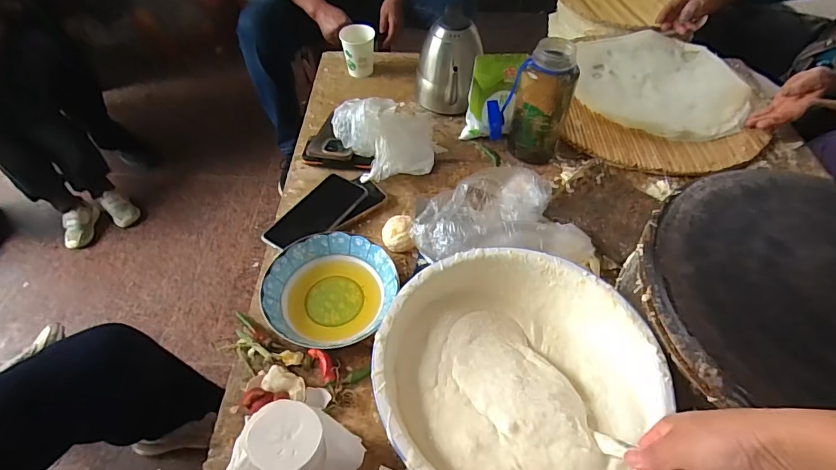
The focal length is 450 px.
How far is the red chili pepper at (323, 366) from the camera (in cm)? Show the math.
Opposite edges: (312, 348), (331, 382)
True size across the line of sight: about 4.7 cm
Size in the image = sqrt((331 - 312)^2 + (382 - 348)^2) = 39 px
Depth = focal length * true size / size in the image = 450 * 4.7 / 39 = 54.2 cm
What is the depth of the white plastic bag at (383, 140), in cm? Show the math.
Opposite edges: (333, 131), (433, 131)
True size across the line of sight: about 17.0 cm
Size in the image = 433 - 333 = 100 px
Depth = focal length * true size / size in the image = 450 * 17.0 / 100 = 76.5 cm
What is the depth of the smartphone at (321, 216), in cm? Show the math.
Opposite edges: (275, 249), (352, 182)
True size across the line of sight: about 15.8 cm
Size in the image = sqrt((352 - 275)^2 + (249 - 182)^2) = 102 px
Depth = focal length * true size / size in the image = 450 * 15.8 / 102 = 69.7 cm
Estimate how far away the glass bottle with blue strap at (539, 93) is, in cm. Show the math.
Opposite edges: (560, 37), (520, 161)
True size across the line of sight: about 20.9 cm
Size in the image = sqrt((560 - 520)^2 + (161 - 37)^2) = 130 px
Depth = focal length * true size / size in the image = 450 * 20.9 / 130 = 72.3 cm
